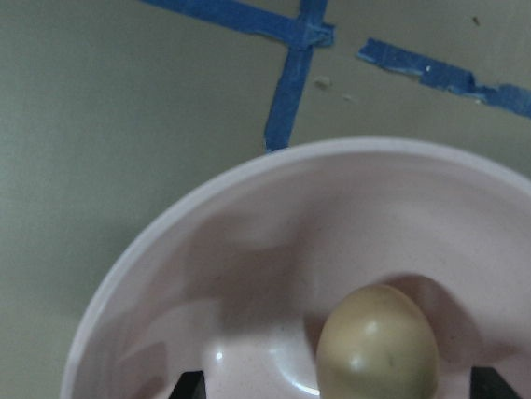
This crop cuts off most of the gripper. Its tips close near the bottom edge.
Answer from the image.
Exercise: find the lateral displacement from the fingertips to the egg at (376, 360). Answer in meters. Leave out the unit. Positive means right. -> 0.011
